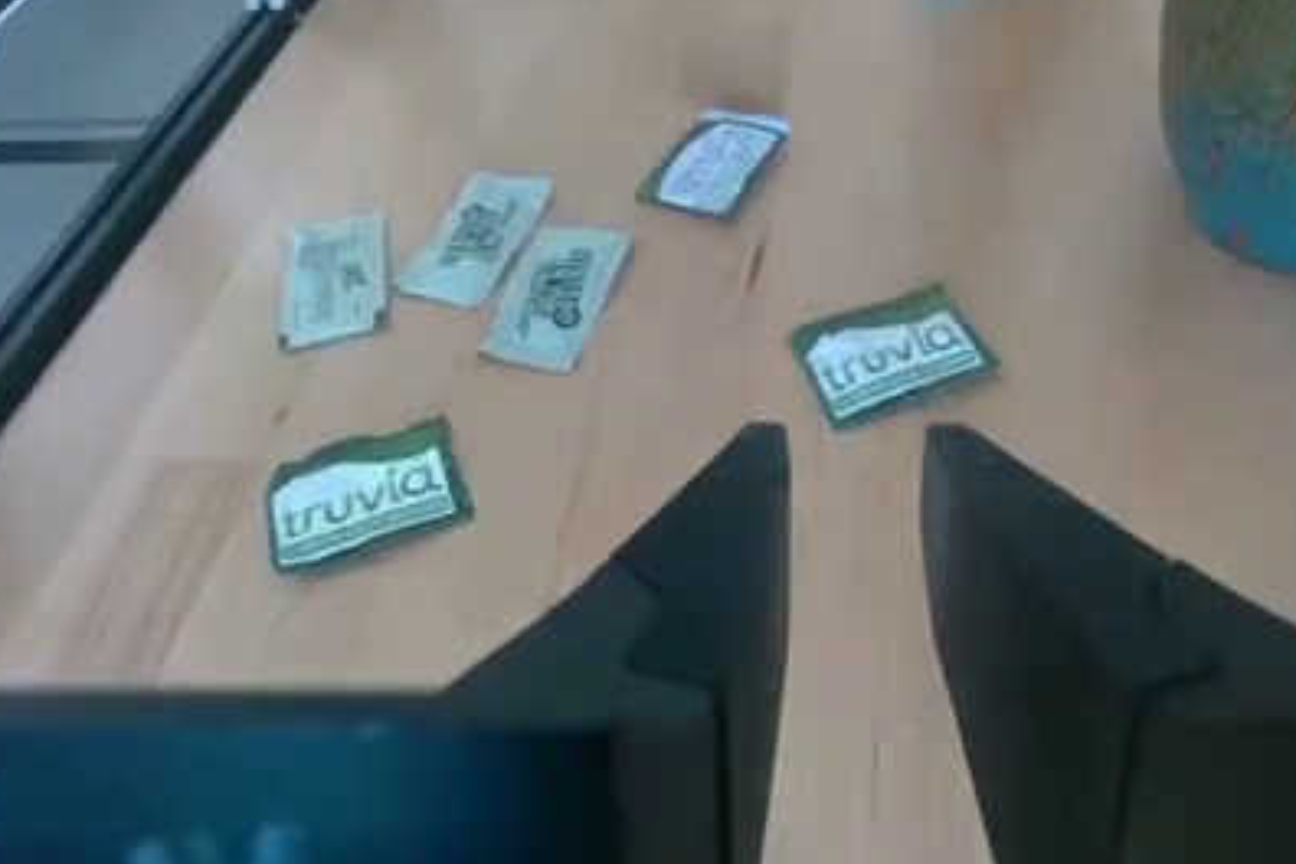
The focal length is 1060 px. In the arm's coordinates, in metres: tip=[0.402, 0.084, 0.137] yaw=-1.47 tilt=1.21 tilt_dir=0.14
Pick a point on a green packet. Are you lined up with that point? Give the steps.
Green packet: at (368, 492)
Spot straight below the gripper: below the image
Offset right in the image ≈ -0.134 m
Offset up in the image ≈ 0.115 m
Image right, in the arm's axes = (cos(yaw), sin(yaw)) = (cos(-1.47), sin(-1.47)) = (0.101, -0.995)
Image up, in the arm's axes = (-sin(yaw), cos(yaw)) = (0.995, 0.101)
Move = offset right × image right + offset up × image up = -0.134 × (0.101, -0.995) + 0.115 × (0.995, 0.101) = (0.101, 0.145) m
Target = tip + move = (0.402, 0.084) + (0.101, 0.145) = (0.503, 0.229) m
Length of the move = √(0.101² + 0.145²) = 0.177 m
Lined up (within 0.02 m)? 0.177 ≥ 0.02, so no
